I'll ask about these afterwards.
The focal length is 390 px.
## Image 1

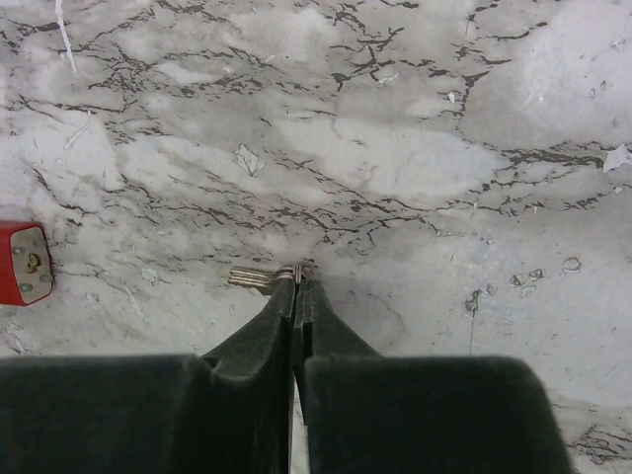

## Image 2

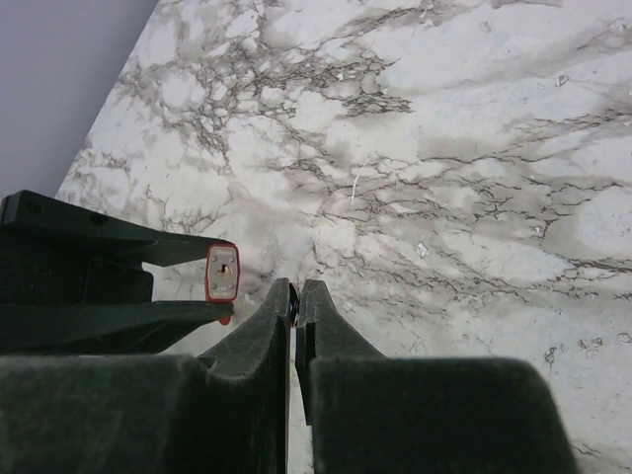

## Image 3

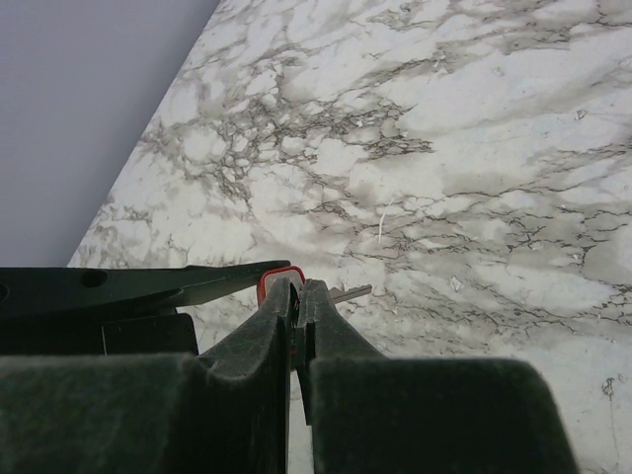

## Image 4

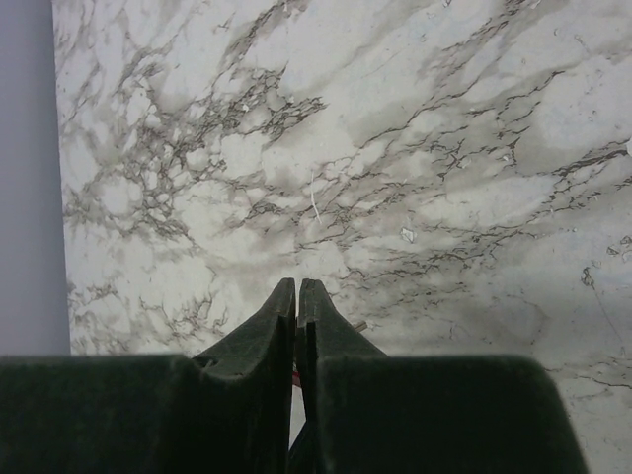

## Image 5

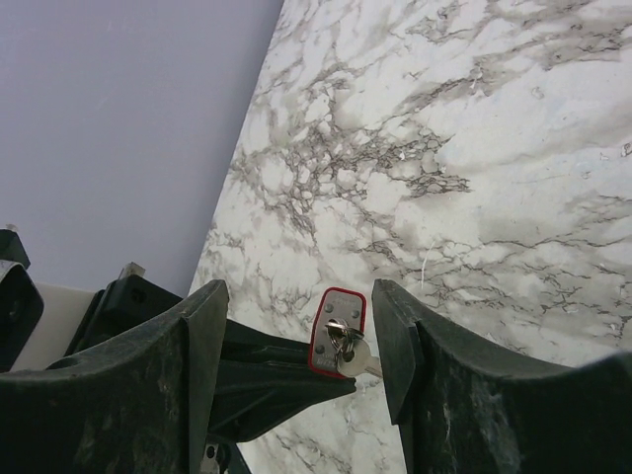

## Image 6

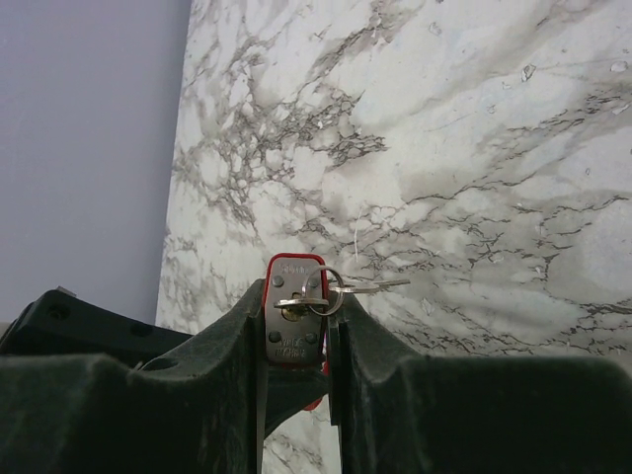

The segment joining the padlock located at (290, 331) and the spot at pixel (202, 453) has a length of 5.6 cm.
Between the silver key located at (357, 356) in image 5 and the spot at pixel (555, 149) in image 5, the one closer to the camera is the silver key located at (357, 356) in image 5.
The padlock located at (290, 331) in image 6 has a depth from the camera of 11.5 cm.
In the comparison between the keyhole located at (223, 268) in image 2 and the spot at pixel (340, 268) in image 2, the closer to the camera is the keyhole located at (223, 268) in image 2.
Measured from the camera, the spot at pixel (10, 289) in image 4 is 60.0 cm away.
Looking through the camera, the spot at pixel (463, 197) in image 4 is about 22.9 cm away.
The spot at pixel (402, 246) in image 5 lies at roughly 35.2 cm from the camera.
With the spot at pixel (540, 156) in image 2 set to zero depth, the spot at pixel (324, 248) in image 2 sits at 6.8 cm.
